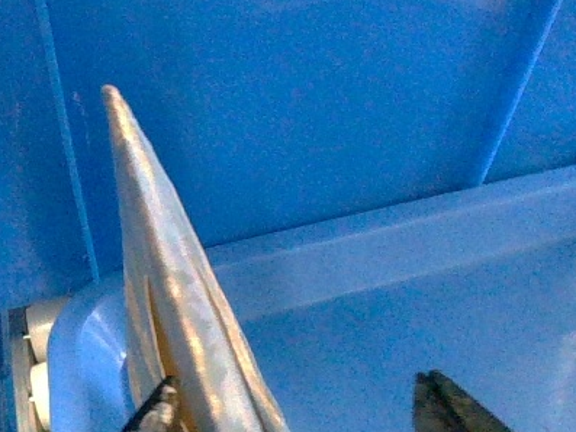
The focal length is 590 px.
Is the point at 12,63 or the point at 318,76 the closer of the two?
the point at 12,63

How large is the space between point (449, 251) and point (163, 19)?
0.17m

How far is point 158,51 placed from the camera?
192 mm

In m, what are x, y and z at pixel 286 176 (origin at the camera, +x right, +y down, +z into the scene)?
(-0.001, -0.016, 0.246)

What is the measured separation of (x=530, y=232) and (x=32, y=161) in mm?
238

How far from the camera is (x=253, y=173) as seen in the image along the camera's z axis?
0.24 meters

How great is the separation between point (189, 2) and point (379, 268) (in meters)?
0.15

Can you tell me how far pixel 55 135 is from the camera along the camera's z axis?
0.637ft

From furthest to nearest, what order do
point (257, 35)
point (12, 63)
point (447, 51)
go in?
point (447, 51), point (257, 35), point (12, 63)

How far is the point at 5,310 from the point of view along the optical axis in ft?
0.76

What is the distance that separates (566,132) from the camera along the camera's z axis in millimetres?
306

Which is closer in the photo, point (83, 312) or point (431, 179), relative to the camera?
point (83, 312)

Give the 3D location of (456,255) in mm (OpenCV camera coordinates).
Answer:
(82, 20, 291)

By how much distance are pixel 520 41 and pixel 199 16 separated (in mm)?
139

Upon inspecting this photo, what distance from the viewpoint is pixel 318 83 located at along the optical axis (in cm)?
22.7

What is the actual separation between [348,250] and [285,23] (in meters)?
0.11

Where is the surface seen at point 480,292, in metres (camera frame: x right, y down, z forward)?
(0.091, 0.037, 0.282)

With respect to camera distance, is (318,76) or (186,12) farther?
(318,76)

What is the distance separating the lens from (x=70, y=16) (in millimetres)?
172

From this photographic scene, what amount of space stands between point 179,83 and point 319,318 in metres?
0.12

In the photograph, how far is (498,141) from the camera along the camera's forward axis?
0.935 ft

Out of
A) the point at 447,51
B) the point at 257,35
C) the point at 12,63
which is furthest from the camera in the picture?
the point at 447,51

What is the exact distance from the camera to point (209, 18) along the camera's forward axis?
192 millimetres
